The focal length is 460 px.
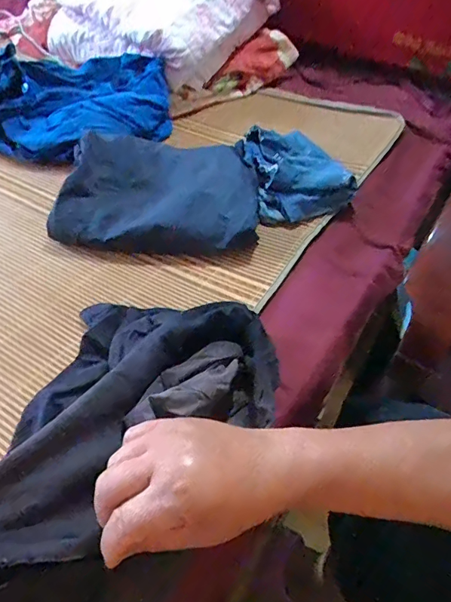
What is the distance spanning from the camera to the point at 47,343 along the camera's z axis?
52.0cm

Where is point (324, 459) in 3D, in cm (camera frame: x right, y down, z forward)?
(6.8, 11.0, 31.5)

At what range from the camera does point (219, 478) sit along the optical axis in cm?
28.4

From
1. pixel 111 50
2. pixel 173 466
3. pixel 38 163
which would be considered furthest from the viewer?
pixel 111 50

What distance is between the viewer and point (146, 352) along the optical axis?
1.269 feet

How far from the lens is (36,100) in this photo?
2.679 ft

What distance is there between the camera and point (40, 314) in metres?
0.558

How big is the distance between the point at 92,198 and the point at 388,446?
1.681 ft

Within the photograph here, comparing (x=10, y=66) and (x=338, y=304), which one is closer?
(x=338, y=304)

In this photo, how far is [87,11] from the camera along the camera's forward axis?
0.944 m

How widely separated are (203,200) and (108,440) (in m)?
0.396

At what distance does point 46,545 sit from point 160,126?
0.758m

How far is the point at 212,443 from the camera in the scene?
301mm

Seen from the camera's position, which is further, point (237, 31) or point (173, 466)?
point (237, 31)

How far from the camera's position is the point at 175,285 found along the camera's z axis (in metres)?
0.607

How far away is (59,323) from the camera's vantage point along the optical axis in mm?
548

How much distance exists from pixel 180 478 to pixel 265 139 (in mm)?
597

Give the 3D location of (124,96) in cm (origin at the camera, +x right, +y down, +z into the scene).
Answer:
(-18.2, -36.8, 82.4)

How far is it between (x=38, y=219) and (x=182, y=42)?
0.449m

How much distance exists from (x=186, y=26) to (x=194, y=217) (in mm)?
461

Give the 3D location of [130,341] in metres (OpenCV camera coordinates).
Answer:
(-0.102, 0.043, 0.488)

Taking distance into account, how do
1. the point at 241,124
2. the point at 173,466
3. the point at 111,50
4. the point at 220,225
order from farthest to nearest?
the point at 241,124, the point at 111,50, the point at 220,225, the point at 173,466

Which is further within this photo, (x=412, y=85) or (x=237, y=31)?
(x=237, y=31)
